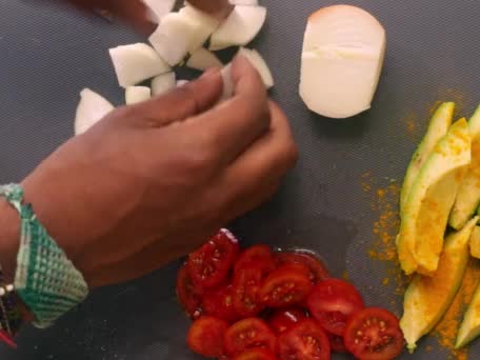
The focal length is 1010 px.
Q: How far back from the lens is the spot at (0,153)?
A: I'd estimate 24.7 inches.
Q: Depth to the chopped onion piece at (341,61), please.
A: Its depth is about 23.7 inches.
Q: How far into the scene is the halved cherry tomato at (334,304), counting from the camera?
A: About 23.4 inches.
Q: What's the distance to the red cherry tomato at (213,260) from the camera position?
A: Somewhere near 23.8 inches.
